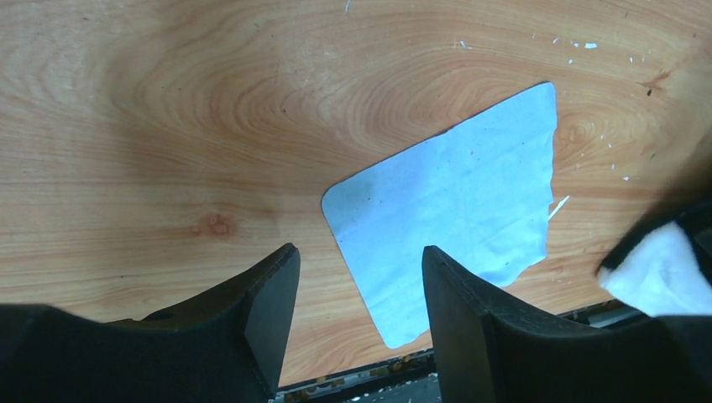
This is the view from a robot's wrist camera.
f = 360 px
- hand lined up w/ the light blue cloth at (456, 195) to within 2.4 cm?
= no
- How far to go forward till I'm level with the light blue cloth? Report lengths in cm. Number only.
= 4.8
